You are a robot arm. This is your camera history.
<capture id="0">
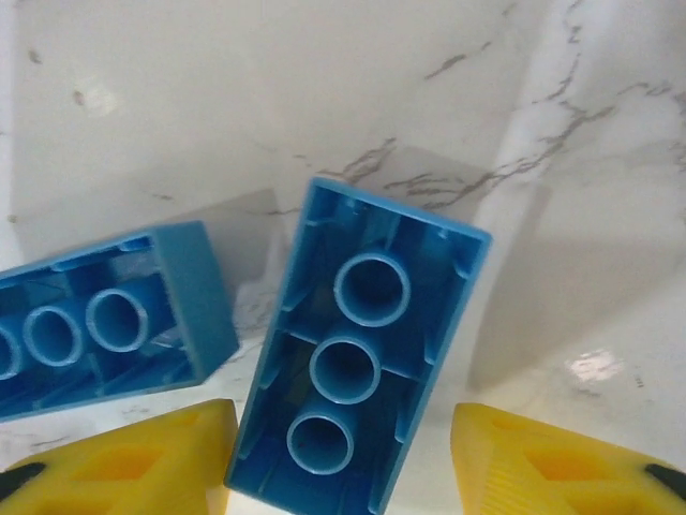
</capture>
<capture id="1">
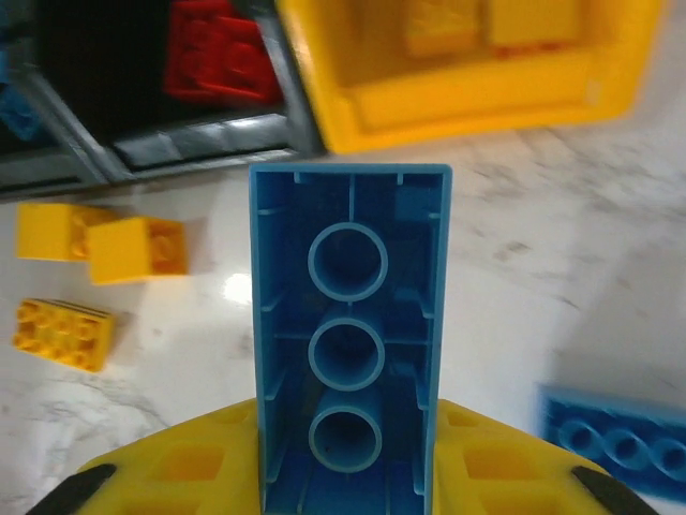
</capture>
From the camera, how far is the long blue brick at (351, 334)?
8.7 cm

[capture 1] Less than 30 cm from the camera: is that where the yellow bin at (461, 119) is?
yep

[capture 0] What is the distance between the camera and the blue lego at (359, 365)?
8.4 cm

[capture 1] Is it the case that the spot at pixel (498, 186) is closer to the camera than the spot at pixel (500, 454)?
nope

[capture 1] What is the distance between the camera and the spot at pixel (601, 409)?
16.5 cm

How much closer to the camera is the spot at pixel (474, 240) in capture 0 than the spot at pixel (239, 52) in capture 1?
11.9 cm

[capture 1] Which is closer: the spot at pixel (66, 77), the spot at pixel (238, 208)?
the spot at pixel (66, 77)

